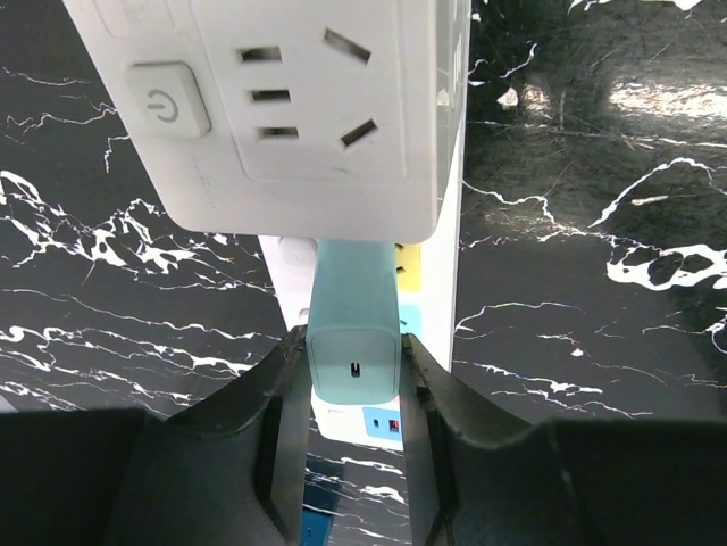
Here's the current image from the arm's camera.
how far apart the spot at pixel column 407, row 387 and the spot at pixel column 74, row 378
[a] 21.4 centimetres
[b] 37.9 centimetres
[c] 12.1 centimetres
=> [b] 37.9 centimetres
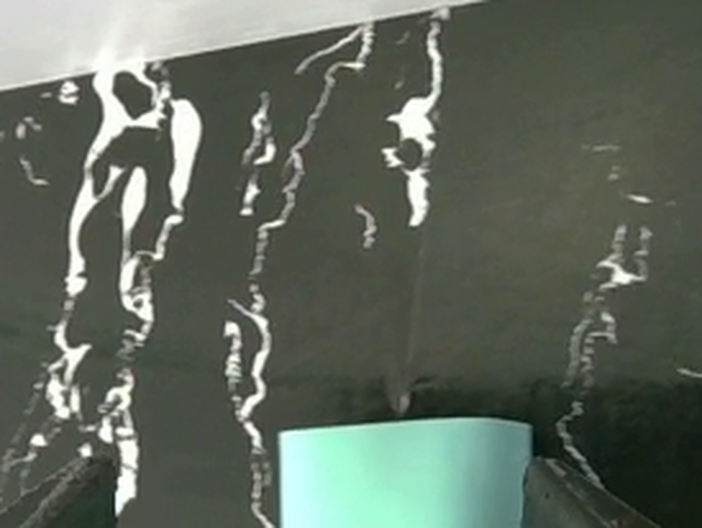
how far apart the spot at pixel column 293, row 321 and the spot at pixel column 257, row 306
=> 1.1 centimetres
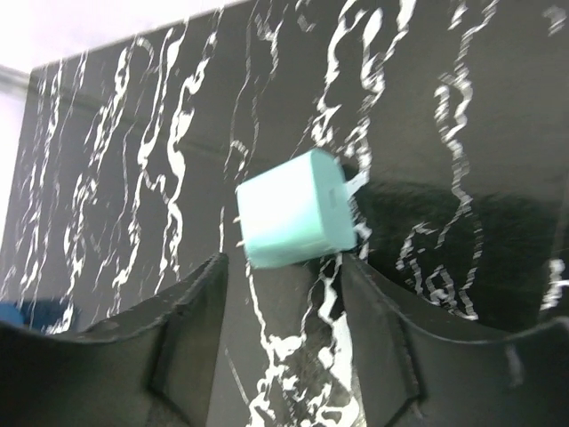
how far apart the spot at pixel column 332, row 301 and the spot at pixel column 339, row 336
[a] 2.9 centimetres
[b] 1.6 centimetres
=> [b] 1.6 centimetres
